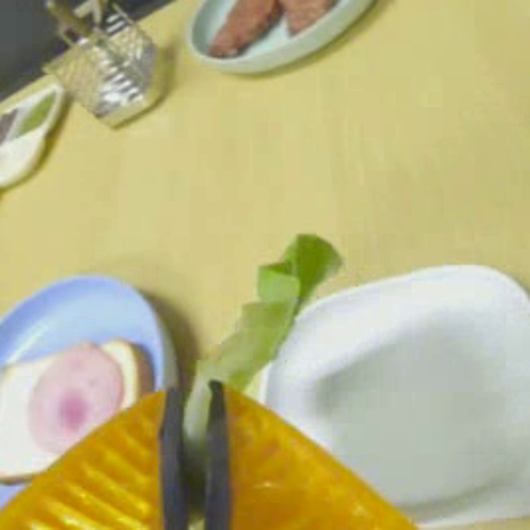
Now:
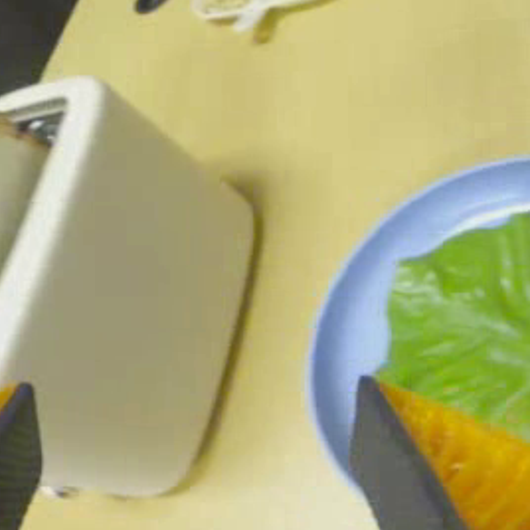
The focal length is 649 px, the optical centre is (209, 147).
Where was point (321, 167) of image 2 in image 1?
[0, 300]
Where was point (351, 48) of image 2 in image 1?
[32, 213]
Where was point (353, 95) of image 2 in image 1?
[25, 249]
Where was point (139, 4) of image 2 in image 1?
out of view
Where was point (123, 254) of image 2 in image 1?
out of view
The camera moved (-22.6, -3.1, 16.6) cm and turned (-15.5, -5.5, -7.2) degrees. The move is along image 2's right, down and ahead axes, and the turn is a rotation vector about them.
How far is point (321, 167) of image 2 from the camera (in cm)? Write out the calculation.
Same point in image 1: (0, 300)
Lens distortion: too large to triangulate
Depth by eye ≈ 43.7 cm
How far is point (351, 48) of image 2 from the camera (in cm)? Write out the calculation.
Same point in image 1: (32, 213)
Lens distortion: too large to triangulate
Depth by eye ≈ 49.0 cm
